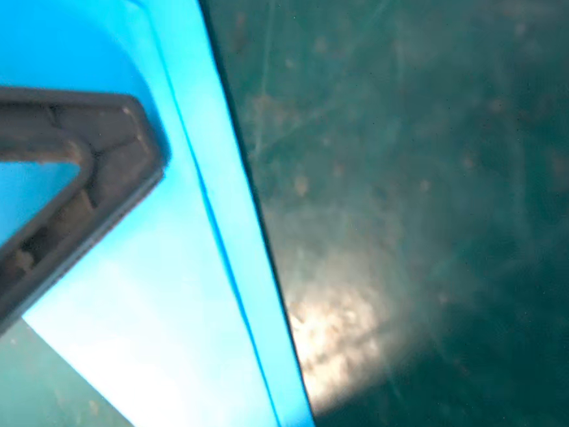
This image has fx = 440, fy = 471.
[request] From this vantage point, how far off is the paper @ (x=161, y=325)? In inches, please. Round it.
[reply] 4 inches.
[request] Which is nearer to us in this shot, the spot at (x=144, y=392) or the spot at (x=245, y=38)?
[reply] The spot at (x=245, y=38).
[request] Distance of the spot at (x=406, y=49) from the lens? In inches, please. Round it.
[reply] 3 inches.
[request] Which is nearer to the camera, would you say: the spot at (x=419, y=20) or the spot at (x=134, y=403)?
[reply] The spot at (x=419, y=20).
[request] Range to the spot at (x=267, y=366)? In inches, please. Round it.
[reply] 3 inches.
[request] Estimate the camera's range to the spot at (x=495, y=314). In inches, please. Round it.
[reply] 3 inches.
